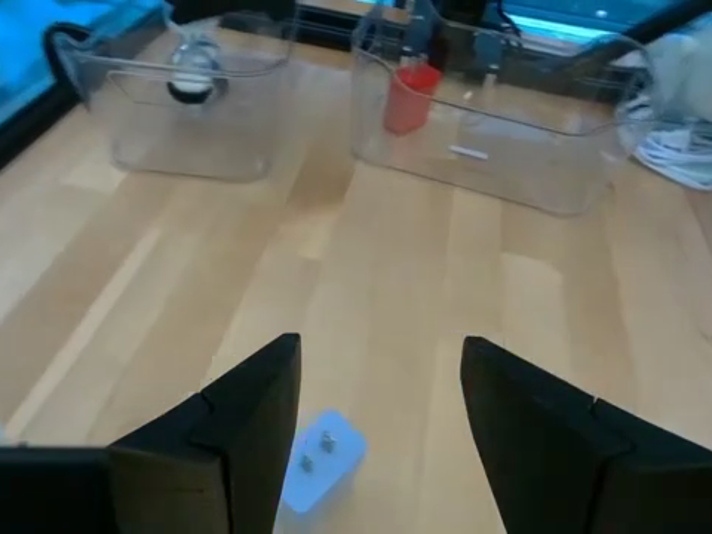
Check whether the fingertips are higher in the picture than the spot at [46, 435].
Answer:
Yes.
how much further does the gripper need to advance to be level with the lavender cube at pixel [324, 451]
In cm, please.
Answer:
I'd say 8.4 cm.
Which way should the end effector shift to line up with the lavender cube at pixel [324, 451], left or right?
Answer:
For the lavender cube at pixel [324, 451], it's left.
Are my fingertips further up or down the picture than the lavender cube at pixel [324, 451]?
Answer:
In the picture, the fingertips appear further up.
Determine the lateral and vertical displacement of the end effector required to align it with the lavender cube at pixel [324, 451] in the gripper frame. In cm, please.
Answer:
Go 1.6 cm left and 9.8 cm down.
